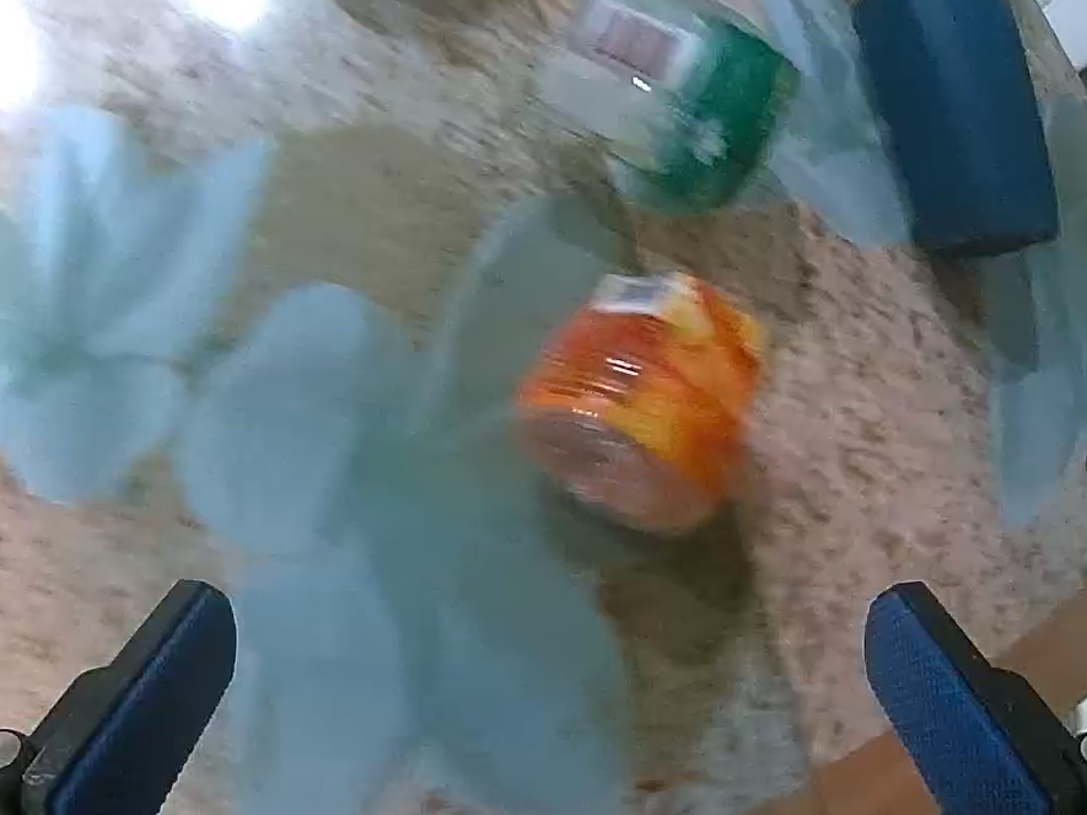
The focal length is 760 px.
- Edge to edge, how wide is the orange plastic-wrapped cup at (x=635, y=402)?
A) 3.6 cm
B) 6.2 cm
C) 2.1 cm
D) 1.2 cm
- B) 6.2 cm
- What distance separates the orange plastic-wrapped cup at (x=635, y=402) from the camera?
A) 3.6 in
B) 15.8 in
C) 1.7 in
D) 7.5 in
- D) 7.5 in
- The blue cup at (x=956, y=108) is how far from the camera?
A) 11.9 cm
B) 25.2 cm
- B) 25.2 cm
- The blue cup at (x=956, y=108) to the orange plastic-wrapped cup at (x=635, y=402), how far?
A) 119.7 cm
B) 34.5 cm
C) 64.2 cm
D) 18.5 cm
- D) 18.5 cm
